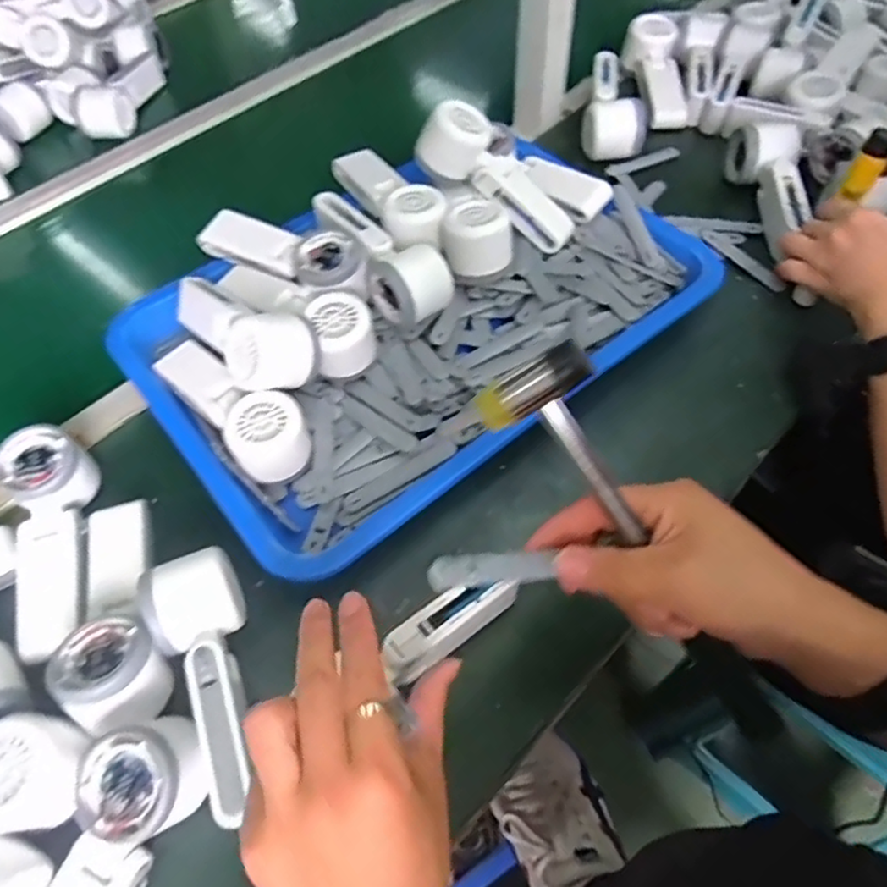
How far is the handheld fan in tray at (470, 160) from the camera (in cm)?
60.1
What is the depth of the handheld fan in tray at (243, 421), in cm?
51.7
